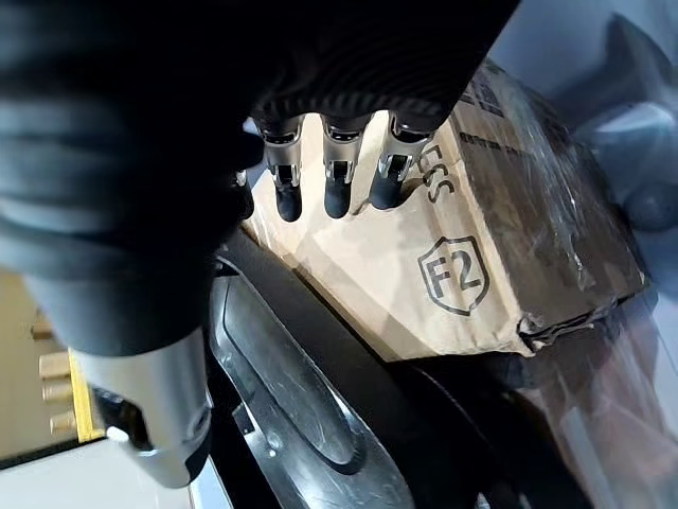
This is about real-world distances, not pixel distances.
Straight-line distance, the spot at (248,208) to the spot at (262,82): 98 mm.
Between the spot at (95,171) and the spot at (140,457), the lens is nearest to the spot at (95,171).
The distance between the lens and the spot at (37,286) is 68 mm.
In this image, the depth of the spot at (262,82) is roughly 64 mm.
